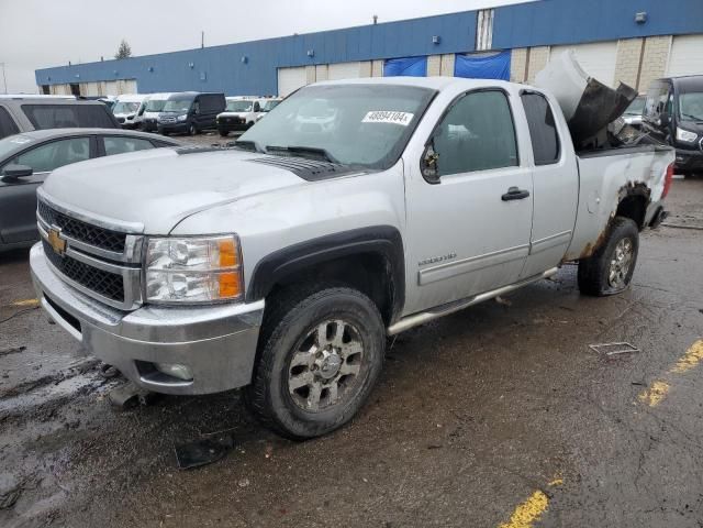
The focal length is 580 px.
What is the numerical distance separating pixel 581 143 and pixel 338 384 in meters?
3.28

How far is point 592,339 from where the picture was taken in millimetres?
4430

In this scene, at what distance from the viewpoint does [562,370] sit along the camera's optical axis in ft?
12.8

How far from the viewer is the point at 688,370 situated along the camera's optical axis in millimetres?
3898

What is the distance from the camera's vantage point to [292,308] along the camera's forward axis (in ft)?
9.04

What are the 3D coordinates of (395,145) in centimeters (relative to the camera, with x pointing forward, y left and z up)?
(325, -25, 66)

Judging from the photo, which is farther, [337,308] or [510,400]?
[510,400]

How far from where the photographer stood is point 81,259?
2.77m

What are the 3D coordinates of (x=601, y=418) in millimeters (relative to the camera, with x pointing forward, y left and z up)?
(3291, -1421, -878)

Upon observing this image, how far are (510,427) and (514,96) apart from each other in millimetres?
2222

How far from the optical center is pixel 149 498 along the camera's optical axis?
256cm

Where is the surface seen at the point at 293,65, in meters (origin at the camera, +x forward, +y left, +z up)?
(39.94, 3.98, 13.68)

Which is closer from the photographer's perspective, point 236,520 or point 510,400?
point 236,520

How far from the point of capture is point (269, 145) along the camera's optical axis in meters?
3.79

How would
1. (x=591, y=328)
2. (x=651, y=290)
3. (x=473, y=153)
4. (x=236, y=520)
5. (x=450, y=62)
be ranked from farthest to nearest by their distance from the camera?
(x=450, y=62) → (x=651, y=290) → (x=591, y=328) → (x=473, y=153) → (x=236, y=520)

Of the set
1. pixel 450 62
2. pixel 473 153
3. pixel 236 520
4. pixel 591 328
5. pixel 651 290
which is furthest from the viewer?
pixel 450 62

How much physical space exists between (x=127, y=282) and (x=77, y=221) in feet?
1.87

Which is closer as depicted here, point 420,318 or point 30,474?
point 30,474

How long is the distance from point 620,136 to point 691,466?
3.49 m

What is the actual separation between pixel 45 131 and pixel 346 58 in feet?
105

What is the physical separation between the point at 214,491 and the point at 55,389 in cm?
153

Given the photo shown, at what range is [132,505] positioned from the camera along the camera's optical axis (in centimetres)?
252

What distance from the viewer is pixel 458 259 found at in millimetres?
3490
